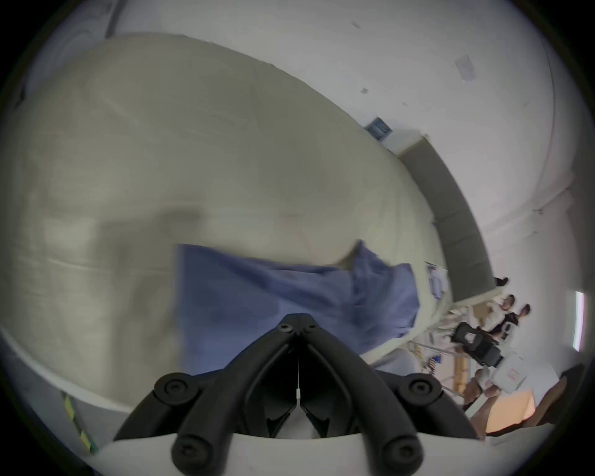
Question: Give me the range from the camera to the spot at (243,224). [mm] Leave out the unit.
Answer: 218

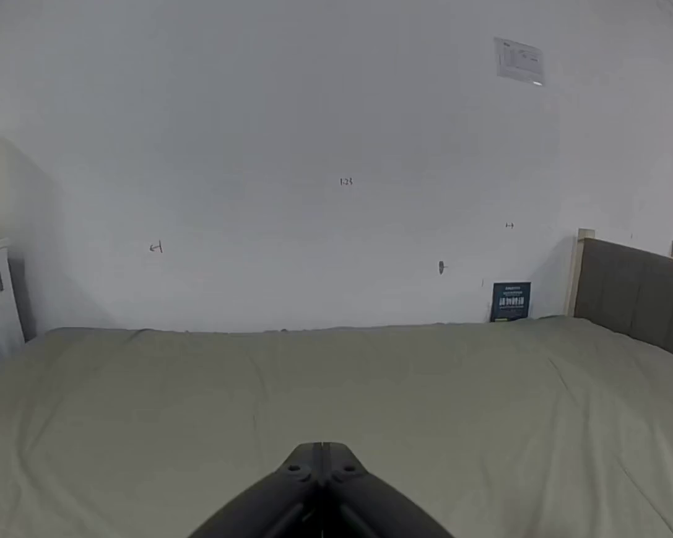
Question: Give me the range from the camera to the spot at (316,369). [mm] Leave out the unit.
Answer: 820

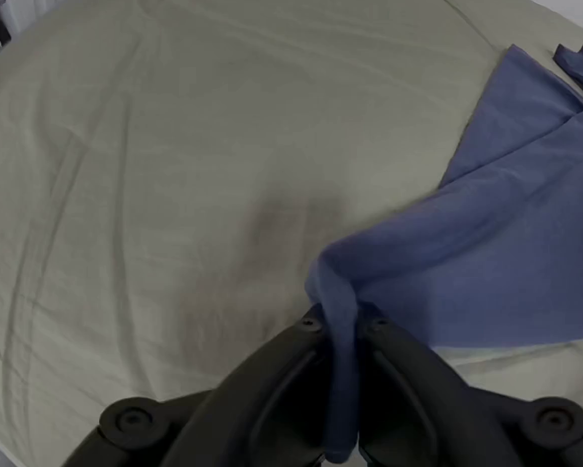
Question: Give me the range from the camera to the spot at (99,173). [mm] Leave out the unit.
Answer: 160

